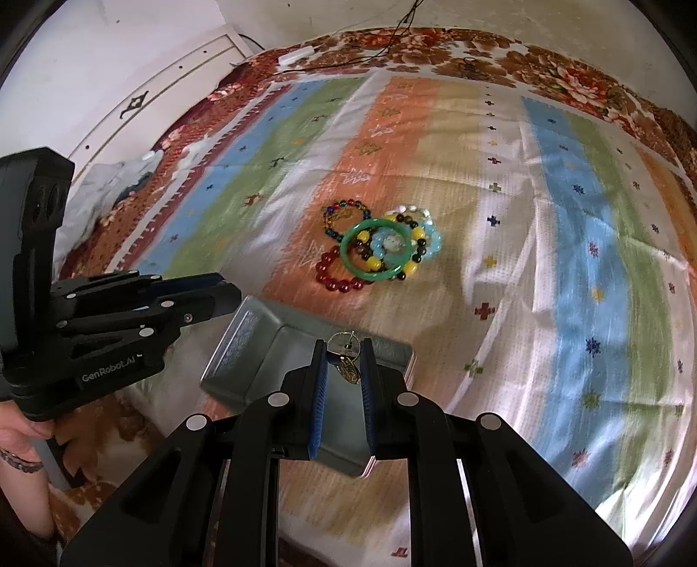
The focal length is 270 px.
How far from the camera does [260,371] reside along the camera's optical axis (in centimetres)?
24.0

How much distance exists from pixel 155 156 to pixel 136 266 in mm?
436

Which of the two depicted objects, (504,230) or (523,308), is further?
(504,230)

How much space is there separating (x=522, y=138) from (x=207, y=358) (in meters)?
0.556

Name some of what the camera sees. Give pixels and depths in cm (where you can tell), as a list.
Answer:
- gold charm (346, 369): 12.2 cm
- white cabinet (153, 96)
- tin (262, 345): 23.8 cm

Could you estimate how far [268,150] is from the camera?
17.14 inches

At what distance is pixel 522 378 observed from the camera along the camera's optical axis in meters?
0.182

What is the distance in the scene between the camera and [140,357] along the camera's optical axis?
0.075 m

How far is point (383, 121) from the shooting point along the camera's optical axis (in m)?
0.413

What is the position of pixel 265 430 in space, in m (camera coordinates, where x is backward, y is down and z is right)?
(-0.060, 0.037, -0.021)

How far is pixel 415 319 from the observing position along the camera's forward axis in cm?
24.1

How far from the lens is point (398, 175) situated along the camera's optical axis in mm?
335

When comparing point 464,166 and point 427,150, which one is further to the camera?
point 427,150

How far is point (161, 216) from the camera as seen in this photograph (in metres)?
0.429

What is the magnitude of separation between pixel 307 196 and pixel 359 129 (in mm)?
181

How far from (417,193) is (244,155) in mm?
349

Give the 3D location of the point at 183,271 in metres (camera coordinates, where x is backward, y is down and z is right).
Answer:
(-0.330, -0.020, -0.233)

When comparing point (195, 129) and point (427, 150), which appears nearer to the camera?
point (427, 150)
